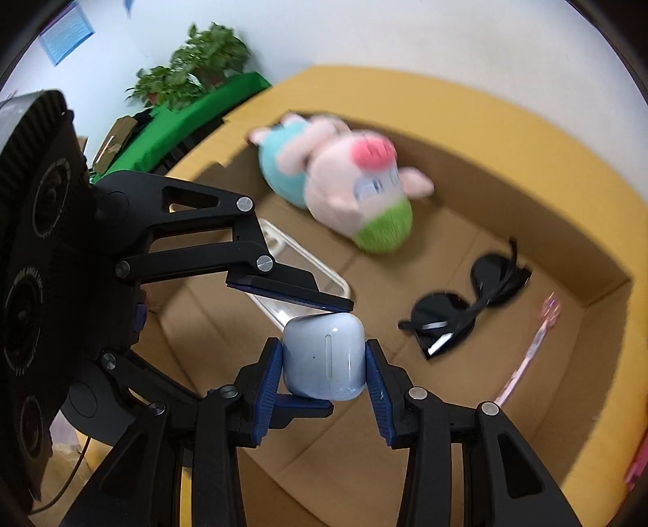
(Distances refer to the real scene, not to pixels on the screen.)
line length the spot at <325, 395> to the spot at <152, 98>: 86.1 in
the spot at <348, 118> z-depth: 9.1 in
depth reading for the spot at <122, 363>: 2.8 in
